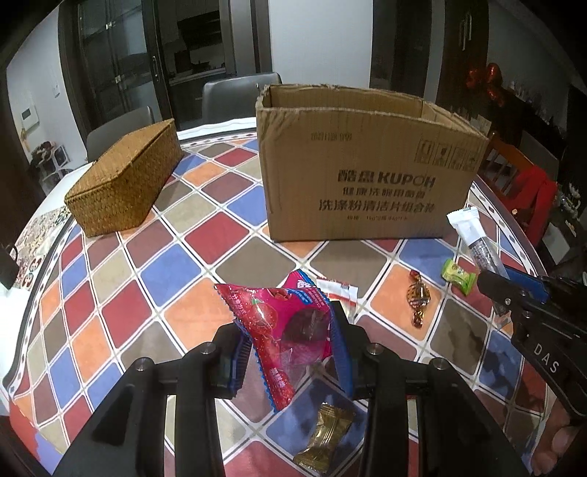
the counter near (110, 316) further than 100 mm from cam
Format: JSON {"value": true}
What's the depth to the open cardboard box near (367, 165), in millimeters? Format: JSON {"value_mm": 178}
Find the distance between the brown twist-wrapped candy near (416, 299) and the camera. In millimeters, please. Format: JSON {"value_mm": 191}
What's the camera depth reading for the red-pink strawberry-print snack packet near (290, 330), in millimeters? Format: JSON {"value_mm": 91}
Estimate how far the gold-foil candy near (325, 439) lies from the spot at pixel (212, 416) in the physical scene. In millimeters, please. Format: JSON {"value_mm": 131}
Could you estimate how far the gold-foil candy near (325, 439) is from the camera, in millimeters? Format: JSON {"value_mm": 126}
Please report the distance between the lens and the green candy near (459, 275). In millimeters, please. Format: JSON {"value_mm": 206}
